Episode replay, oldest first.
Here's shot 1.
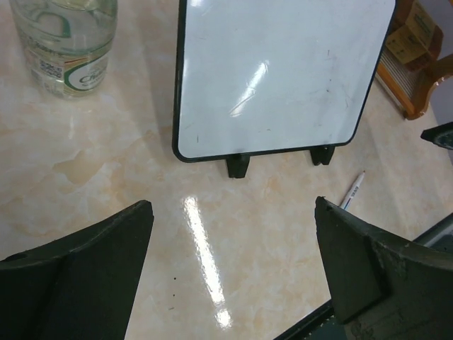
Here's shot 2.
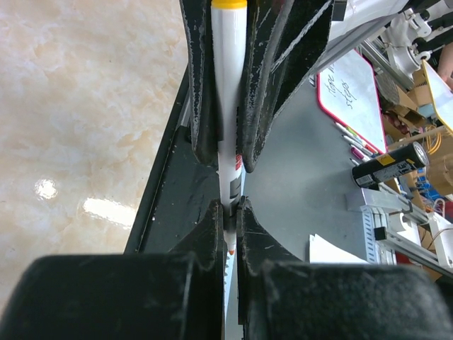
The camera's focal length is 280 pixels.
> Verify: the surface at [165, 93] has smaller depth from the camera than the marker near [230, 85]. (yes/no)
no
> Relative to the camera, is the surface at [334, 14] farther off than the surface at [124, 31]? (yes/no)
no
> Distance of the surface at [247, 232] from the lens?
Measured from the camera, the surface at [247, 232] is 0.098 m away.
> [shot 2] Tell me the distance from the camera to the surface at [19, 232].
Looking through the camera, the surface at [19, 232] is about 0.261 m away.
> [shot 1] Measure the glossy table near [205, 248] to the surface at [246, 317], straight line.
Measured point to point, the glossy table near [205, 248] and the surface at [246, 317] are 0.094 m apart.
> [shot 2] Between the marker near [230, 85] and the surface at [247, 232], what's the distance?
As the crow flies, the marker near [230, 85] to the surface at [247, 232] is 0.051 m.
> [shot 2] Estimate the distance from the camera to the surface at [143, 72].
Looking through the camera, the surface at [143, 72] is about 0.415 m away.
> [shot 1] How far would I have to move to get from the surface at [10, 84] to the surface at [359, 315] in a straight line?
The actual distance between the surface at [10, 84] and the surface at [359, 315] is close to 0.314 m.
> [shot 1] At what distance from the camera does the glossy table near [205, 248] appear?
The glossy table near [205, 248] lies at roughly 0.307 m from the camera.
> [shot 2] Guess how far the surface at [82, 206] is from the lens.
The estimated depth of the surface at [82, 206] from the camera is 0.301 m.
